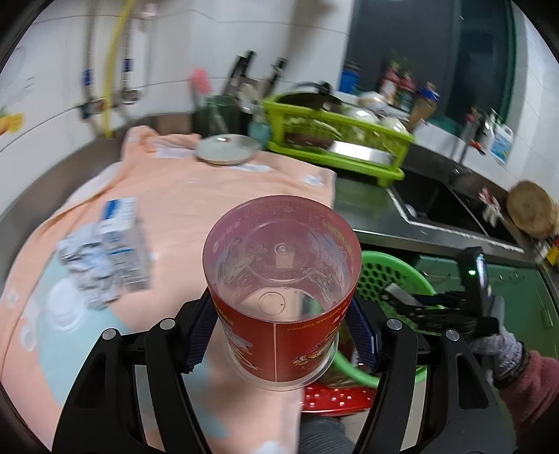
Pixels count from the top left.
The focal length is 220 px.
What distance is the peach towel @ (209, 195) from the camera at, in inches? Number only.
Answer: 16.2
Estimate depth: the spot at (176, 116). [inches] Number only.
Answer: 21.8
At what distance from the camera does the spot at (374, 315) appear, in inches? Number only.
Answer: 3.2
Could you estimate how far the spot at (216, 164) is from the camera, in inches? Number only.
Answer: 20.4
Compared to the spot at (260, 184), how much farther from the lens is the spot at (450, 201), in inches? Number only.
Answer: 9.7
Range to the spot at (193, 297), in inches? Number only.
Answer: 9.5
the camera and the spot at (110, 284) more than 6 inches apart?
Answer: yes
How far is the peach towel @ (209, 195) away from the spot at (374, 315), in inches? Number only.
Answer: 15.5
